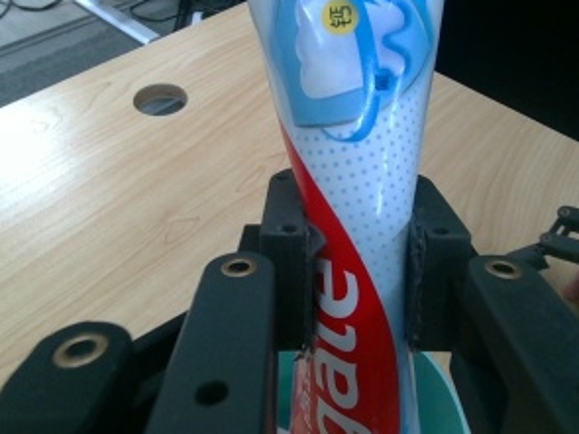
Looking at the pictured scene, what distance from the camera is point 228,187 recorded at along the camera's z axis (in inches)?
13.69

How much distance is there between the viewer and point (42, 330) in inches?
10.57

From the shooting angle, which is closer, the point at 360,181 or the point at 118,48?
the point at 360,181

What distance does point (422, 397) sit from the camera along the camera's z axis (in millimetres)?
173

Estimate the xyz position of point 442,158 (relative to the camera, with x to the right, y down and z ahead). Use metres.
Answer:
(0.143, -0.055, 0.386)

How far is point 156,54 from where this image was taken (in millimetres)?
455

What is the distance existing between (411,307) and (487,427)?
0.083ft

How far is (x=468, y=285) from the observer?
7.2cm

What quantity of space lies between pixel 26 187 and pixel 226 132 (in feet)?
0.528

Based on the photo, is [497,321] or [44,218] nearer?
[497,321]

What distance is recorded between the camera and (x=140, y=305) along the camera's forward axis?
0.282 metres

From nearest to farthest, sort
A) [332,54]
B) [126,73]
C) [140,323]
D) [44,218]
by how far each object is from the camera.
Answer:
[332,54] < [140,323] < [44,218] < [126,73]

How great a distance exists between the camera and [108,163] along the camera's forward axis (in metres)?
0.355

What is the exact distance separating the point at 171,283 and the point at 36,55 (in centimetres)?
141.8

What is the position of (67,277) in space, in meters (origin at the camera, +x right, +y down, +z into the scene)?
(-0.145, 0.040, 0.291)

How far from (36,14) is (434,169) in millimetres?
1669

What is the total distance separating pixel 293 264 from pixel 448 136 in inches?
14.61

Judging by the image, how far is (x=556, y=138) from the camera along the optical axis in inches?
16.42

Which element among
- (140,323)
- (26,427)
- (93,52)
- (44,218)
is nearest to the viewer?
(26,427)

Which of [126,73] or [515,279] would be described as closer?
[515,279]

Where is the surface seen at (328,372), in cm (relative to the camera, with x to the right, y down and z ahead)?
(0.8, 3.3, 9.0)

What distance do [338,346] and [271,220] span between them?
0.096 feet

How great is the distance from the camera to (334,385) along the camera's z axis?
90mm
